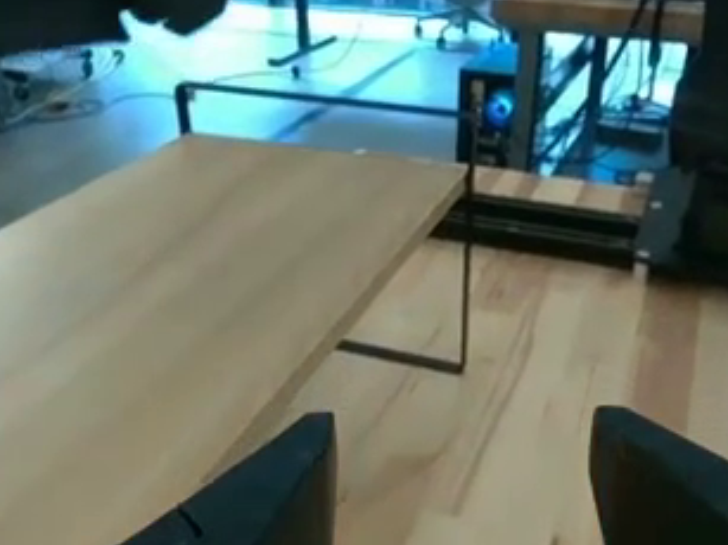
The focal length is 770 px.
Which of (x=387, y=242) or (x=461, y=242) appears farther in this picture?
(x=461, y=242)

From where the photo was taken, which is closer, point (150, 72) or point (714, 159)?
point (714, 159)

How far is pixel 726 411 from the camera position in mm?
484

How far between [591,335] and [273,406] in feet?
1.162

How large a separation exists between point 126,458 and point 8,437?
0.043 m

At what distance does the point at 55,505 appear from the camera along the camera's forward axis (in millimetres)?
224

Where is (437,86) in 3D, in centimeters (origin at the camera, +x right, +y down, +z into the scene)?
(35.5, -88.7, 371.3)

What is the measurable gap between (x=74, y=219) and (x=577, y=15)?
1752 millimetres

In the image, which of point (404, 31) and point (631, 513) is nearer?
point (631, 513)

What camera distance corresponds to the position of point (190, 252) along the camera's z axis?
1.215 feet

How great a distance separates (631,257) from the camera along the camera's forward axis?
639 mm

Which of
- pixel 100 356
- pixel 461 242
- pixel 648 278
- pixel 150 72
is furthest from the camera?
pixel 150 72

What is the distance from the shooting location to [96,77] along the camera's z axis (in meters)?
4.220

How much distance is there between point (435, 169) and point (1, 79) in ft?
12.081

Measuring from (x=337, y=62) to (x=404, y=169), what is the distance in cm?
373.7

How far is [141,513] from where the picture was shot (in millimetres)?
221

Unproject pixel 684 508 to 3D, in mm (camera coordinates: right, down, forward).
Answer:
(33, 24, 76)

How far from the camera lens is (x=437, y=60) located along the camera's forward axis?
4.084 m

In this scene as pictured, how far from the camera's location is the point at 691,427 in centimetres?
47.0

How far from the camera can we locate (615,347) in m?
0.550

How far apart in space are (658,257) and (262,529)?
0.611 meters

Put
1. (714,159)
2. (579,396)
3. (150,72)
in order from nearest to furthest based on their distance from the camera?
(579,396) → (714,159) → (150,72)

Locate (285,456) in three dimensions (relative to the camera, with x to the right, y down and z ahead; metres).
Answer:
(-0.009, 0.021, 0.088)
